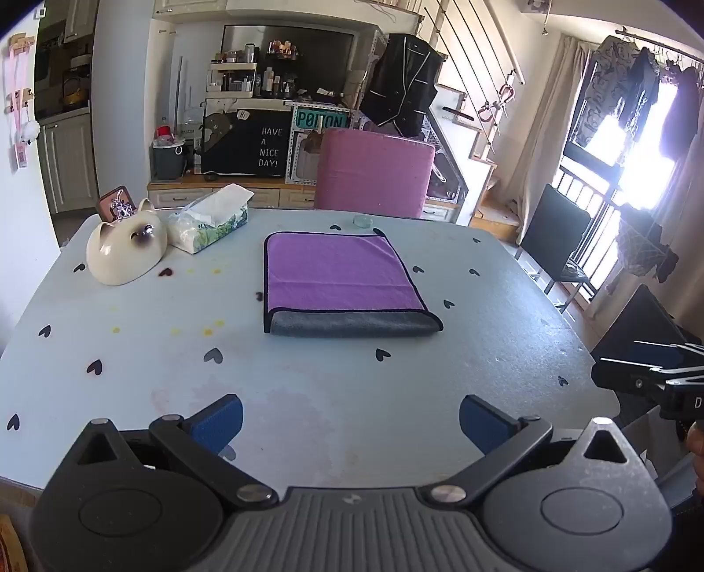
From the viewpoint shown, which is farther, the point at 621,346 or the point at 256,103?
the point at 256,103

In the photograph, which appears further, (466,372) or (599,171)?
(599,171)

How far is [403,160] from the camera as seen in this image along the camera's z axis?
195.2 cm

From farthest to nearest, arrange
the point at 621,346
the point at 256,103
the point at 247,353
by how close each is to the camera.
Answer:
the point at 256,103 → the point at 621,346 → the point at 247,353

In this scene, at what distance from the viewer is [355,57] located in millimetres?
1861

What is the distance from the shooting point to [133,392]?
1.205 feet

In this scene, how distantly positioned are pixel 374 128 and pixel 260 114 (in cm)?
76.7

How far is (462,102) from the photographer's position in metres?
1.853

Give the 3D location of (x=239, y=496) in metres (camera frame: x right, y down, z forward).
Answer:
(-0.024, 0.037, 0.060)

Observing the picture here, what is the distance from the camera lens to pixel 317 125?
187.3 centimetres

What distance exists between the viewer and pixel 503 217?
9.001 ft

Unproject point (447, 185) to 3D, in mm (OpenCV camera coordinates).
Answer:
(771, -1076, 2384)

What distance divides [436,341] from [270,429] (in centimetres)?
31.9

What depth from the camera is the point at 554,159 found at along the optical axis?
90.98 inches

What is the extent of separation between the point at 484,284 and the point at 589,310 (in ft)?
7.141

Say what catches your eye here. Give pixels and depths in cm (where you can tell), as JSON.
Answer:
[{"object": "cream cat-shaped ceramic", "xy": [126, 250], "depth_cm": 47.1}, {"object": "pink chair", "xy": [375, 169], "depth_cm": 194.3}, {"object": "small glass dish", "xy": [363, 222]}, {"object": "pale blue table", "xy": [308, 379], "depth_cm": 45.1}, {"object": "purple towel", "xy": [339, 276], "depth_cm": 62.7}, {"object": "tissue box", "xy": [212, 222], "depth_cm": 60.1}]

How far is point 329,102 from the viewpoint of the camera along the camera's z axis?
78.95 inches

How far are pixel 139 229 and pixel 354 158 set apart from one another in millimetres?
1665
